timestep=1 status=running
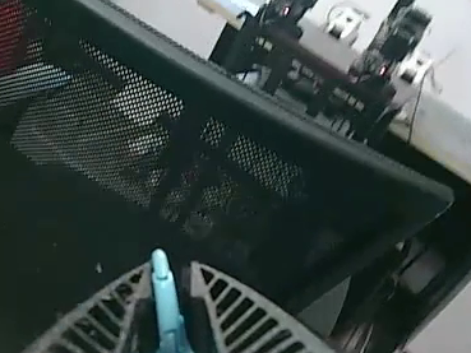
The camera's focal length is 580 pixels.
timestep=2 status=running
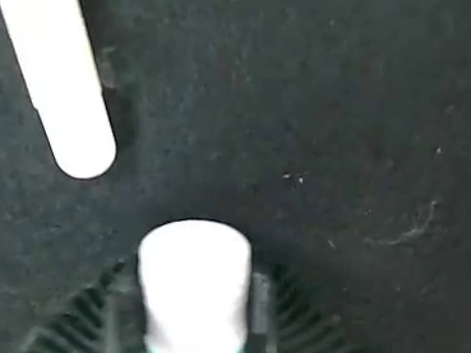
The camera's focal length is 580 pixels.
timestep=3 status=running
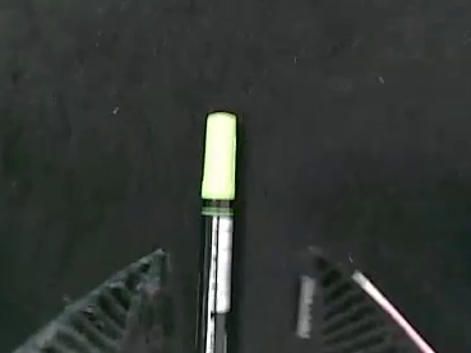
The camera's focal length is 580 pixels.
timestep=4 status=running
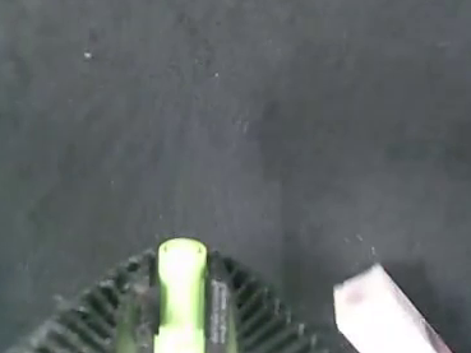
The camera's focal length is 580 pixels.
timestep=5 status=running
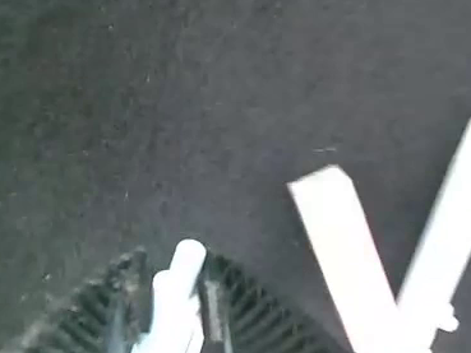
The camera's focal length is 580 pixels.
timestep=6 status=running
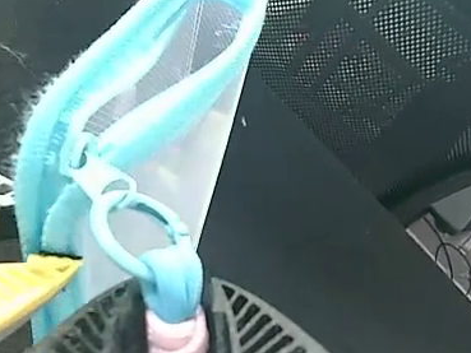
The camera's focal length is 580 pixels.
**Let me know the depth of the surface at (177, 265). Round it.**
about 12 centimeters

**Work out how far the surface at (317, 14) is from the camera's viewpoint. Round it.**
about 47 centimeters

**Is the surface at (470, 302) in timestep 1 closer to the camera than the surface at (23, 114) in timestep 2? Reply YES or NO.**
NO

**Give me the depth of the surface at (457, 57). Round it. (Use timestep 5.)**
about 18 centimeters

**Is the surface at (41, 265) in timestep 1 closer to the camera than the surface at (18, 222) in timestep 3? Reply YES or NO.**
NO

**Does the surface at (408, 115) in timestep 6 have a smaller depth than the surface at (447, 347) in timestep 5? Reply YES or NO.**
NO

